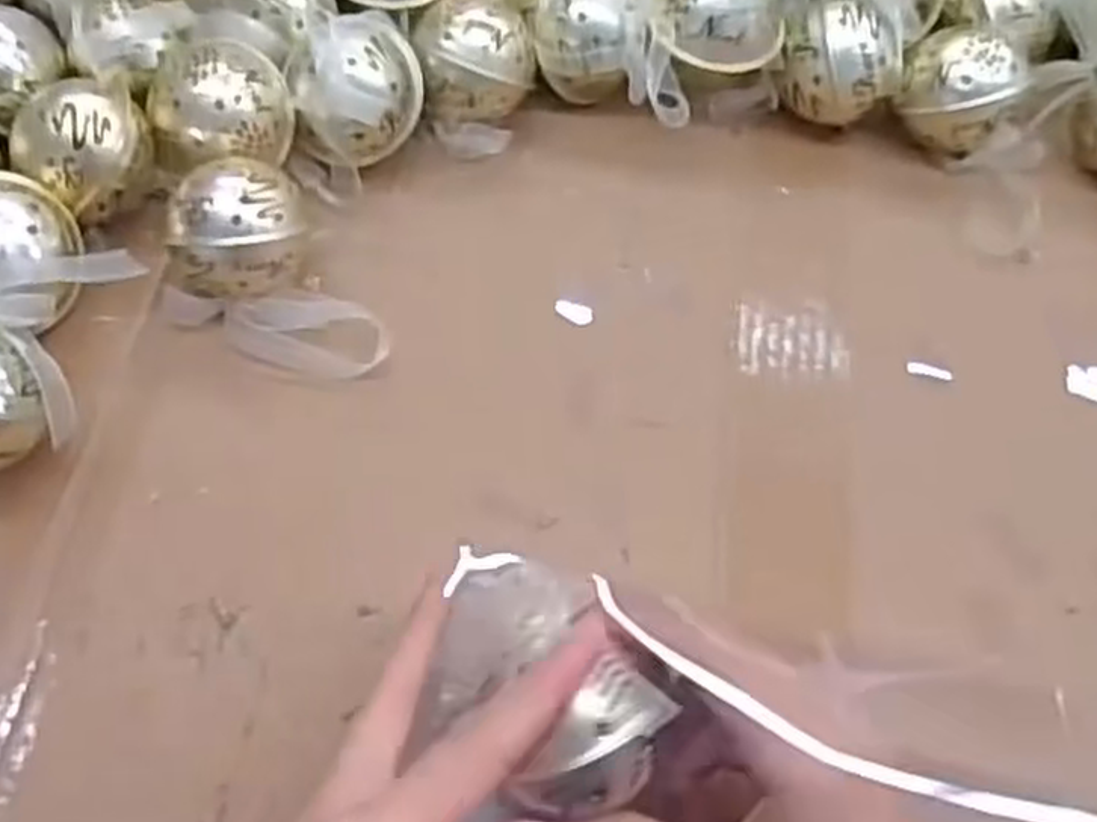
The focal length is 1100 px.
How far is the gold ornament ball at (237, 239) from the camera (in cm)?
42.2
